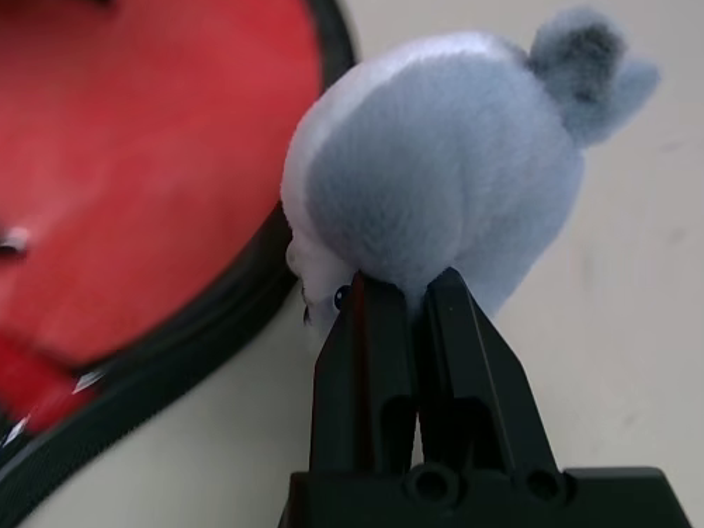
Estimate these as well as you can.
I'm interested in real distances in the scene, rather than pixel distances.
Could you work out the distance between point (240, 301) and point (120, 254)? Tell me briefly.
Just about 4.5 cm.
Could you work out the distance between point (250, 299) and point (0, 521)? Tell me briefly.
Just about 10.2 cm.
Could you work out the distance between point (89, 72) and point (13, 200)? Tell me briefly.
Just about 5.2 cm.
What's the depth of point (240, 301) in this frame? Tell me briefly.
Roughly 20.9 cm from the viewpoint.
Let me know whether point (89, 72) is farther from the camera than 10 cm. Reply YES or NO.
YES.
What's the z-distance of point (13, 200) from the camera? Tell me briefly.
It's 19.0 cm away.
